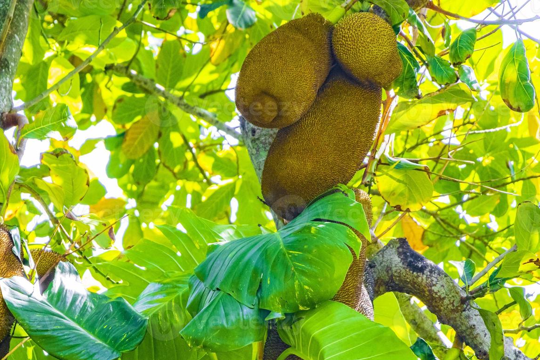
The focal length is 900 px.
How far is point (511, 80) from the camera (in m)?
2.787
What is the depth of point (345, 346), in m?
2.169
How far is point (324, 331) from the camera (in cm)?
220.6
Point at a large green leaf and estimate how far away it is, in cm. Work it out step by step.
Position in the image: (289, 257)
Edges: (202, 296), (366, 225)
Apparent size = sqrt((366 - 202)^2 + (296 - 225)^2) = 179 px
True size ≈ 43.3 cm
Depth = focal length * true size / apparent size = 900 * 43.3 / 179 = 217.7 cm
